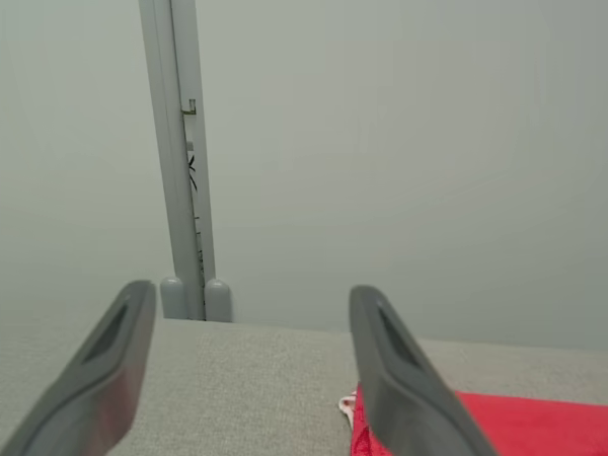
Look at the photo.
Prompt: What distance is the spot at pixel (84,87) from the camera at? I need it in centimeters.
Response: 63.6 cm

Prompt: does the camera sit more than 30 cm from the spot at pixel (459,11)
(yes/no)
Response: yes

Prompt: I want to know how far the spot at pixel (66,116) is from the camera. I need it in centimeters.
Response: 65.4 cm

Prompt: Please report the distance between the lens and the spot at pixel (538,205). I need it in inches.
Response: 24.7 in

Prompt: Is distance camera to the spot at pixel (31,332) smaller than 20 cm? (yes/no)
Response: no

